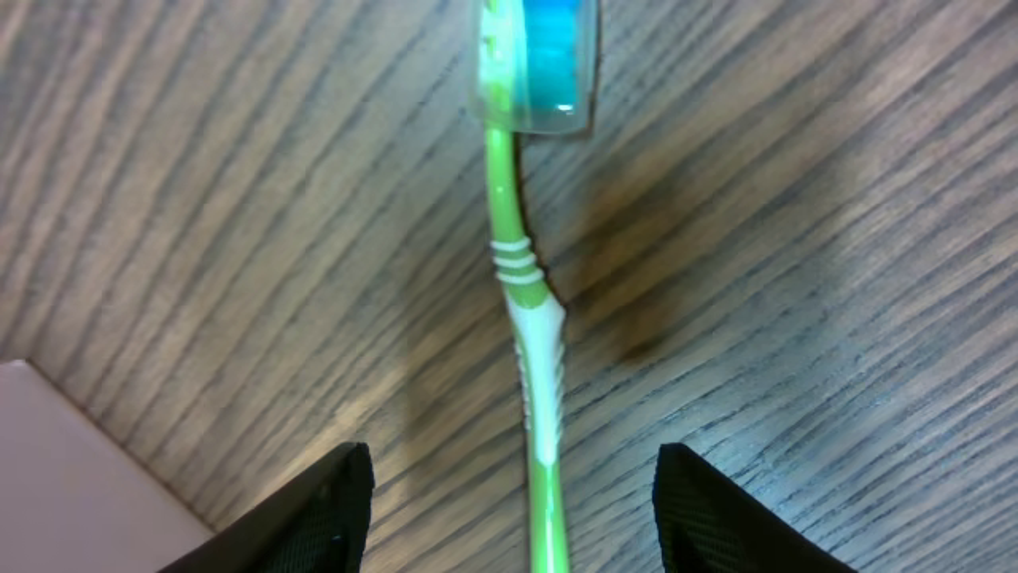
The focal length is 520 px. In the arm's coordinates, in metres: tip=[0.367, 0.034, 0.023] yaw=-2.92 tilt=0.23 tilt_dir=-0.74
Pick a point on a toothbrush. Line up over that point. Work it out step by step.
Toothbrush: pixel (525, 319)
Spot straight below the gripper: (520, 402)
Error right in the picture ≈ 0.001 m
Error up in the picture ≈ 0.020 m
Picture right, in the arm's axes = (cos(yaw), sin(yaw)) = (cos(-2.92), sin(-2.92)) = (-0.976, -0.220)
Picture up, in the arm's axes = (-sin(yaw), cos(yaw)) = (0.220, -0.976)
Move = error right × picture right + error up × picture up = 0.001 × (-0.976, -0.220) + 0.020 × (0.220, -0.976) = (0.003, -0.020) m
Target = tip + move = (0.367, 0.034) + (0.003, -0.020) = (0.370, 0.014) m
Distance to move = √(0.003² + (-0.020)²) = 0.02022 m
Lined up to begin with (within 0.02 m)? 0.02022 ≥ 0.02, so no
